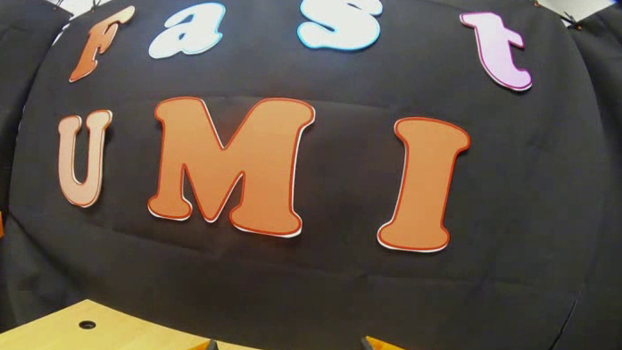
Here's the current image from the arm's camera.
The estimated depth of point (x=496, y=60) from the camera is 0.533 metres.
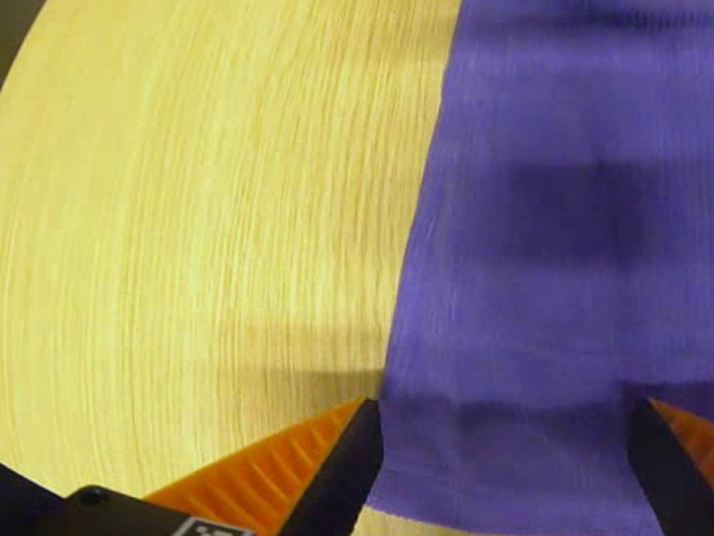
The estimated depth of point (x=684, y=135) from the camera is 0.146 metres.
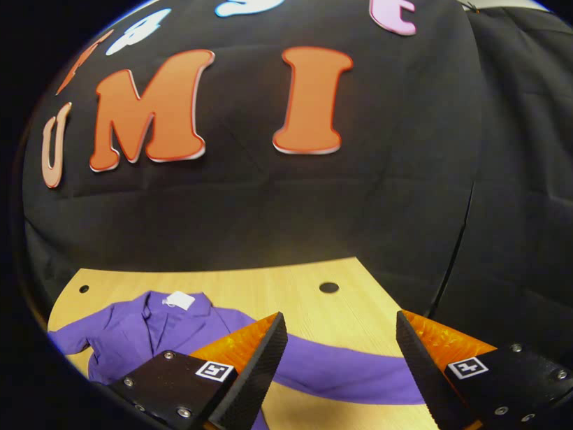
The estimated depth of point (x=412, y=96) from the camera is 0.451 metres.
